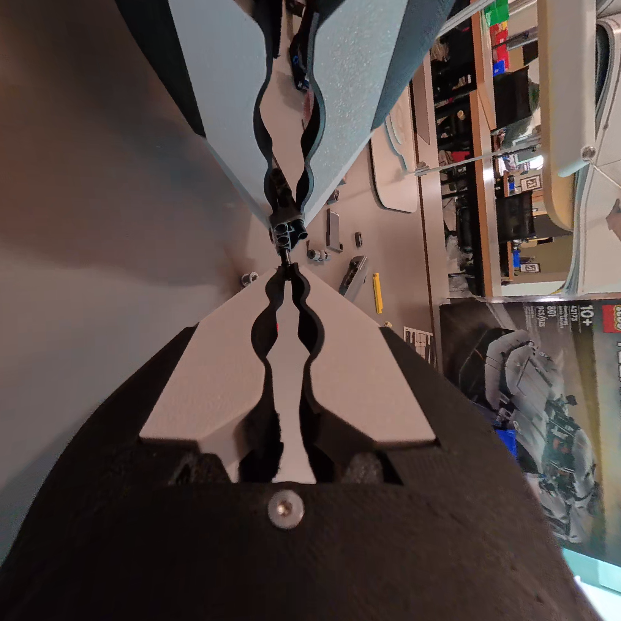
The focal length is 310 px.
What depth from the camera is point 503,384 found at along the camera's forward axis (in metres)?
0.54

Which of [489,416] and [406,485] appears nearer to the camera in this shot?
[406,485]

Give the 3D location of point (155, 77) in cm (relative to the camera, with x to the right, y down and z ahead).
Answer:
(-7.1, -10.6, 13.0)

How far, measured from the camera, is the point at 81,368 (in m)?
0.11

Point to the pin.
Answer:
(285, 258)

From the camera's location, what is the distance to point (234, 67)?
0.09 metres

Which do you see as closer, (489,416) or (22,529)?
(22,529)

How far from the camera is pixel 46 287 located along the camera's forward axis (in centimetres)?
9.7

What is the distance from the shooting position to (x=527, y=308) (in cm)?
51.5

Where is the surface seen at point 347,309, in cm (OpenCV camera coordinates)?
(1.2, -0.1, 10.4)

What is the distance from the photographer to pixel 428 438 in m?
0.07

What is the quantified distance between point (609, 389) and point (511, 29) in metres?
5.89

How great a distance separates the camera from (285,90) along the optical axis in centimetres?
21.0

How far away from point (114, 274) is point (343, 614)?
12.3cm

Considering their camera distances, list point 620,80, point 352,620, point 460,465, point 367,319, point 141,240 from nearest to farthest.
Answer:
point 352,620
point 460,465
point 367,319
point 141,240
point 620,80

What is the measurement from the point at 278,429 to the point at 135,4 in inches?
7.83

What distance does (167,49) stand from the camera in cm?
8.4

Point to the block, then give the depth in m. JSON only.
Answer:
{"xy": [285, 233], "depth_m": 0.144}

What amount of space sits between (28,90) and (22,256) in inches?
2.21
